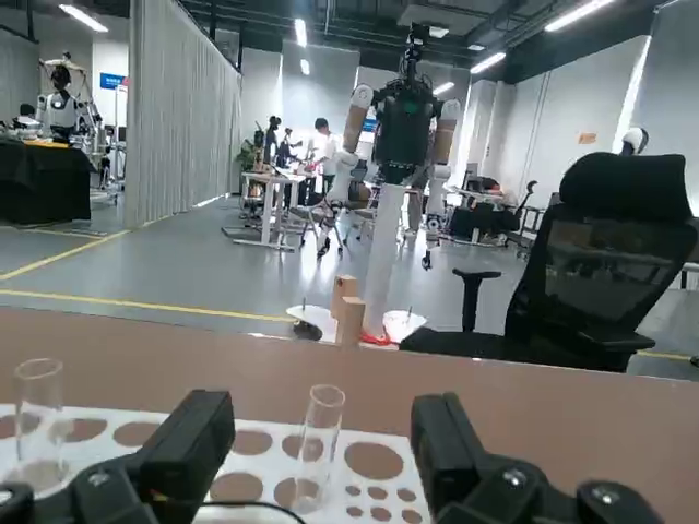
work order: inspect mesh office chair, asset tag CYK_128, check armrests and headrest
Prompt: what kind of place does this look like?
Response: a robotics lab or workshop

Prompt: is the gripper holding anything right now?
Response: no, it looks empty

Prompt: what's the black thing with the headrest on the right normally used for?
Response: it's an office chair, used for sitting at a desk.

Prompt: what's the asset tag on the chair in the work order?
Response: CYK_128

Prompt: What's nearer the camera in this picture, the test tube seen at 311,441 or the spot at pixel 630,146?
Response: The test tube seen at 311,441 is closest.

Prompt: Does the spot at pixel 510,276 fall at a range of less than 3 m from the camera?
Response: no

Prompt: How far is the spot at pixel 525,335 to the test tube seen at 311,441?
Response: roughly 1.52 m

